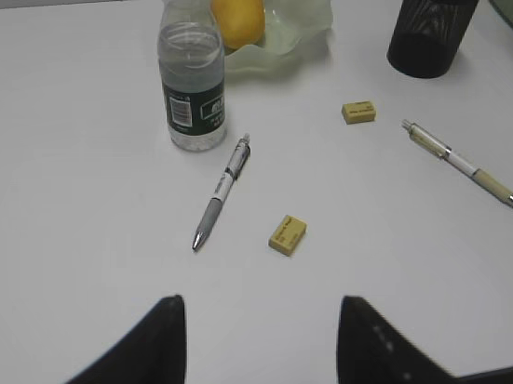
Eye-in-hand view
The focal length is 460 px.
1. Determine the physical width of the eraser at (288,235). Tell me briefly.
roughly 0.024 m
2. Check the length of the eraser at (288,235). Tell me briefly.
0.035 m end to end.
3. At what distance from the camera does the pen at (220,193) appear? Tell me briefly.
Roughly 0.429 m.
